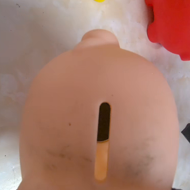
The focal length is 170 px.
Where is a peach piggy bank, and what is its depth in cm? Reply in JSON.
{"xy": [96, 86], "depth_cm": 7.3}
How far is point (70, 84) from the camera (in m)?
0.074
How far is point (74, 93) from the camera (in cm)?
7.3
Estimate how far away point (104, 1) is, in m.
0.205
